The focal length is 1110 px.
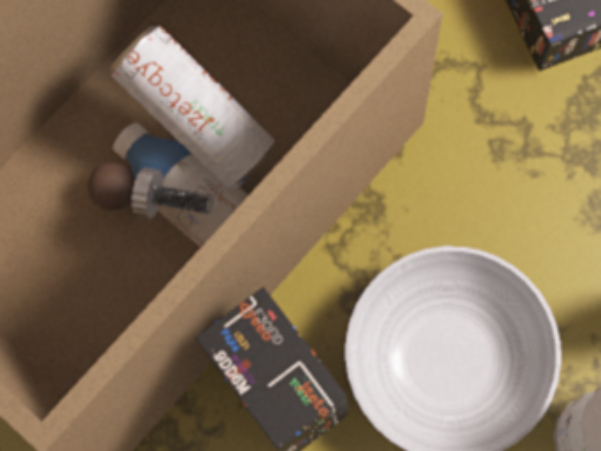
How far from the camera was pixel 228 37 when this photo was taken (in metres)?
0.97

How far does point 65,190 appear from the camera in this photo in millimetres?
946

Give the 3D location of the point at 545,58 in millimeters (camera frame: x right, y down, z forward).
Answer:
(208, -141, 926)

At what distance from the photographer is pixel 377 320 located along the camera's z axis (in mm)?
886

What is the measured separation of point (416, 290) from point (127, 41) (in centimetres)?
33.6

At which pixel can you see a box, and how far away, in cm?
[274, 372], 74.5 cm

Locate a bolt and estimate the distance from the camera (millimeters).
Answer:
[167, 197], 860 millimeters

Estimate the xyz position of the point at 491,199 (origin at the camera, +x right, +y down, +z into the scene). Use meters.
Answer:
(0.162, -0.022, 0.929)

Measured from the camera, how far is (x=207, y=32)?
975 mm

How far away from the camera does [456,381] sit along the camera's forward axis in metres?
0.89

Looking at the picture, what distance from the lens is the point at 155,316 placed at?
69.4cm

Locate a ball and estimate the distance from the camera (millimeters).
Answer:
(111,186), 904 millimeters

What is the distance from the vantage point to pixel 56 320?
91.9 cm

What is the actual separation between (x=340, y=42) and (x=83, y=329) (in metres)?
0.31

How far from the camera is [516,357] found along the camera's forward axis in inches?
34.78

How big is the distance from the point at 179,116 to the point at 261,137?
65 mm
